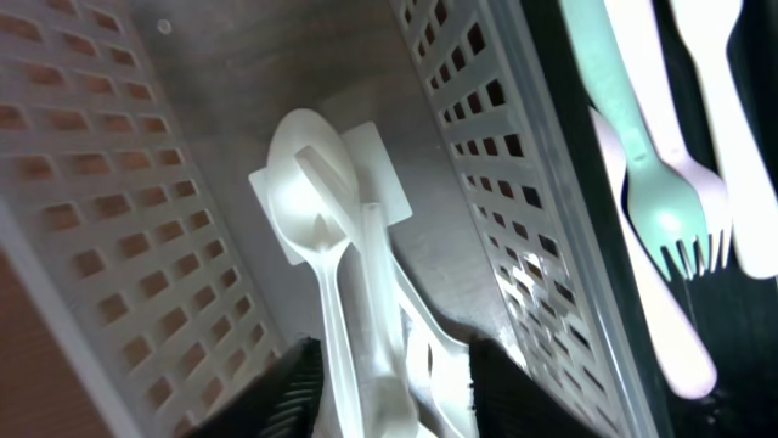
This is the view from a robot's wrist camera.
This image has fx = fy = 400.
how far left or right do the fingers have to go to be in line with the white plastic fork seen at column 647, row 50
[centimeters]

right 10 centimeters

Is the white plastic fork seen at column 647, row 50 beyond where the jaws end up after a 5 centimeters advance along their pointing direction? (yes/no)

yes

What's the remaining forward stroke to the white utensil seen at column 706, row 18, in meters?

~0.10 meters

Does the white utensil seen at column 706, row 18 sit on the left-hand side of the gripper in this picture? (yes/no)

no

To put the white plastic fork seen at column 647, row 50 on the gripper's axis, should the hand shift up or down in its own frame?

up

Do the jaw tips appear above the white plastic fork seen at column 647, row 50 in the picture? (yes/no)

no

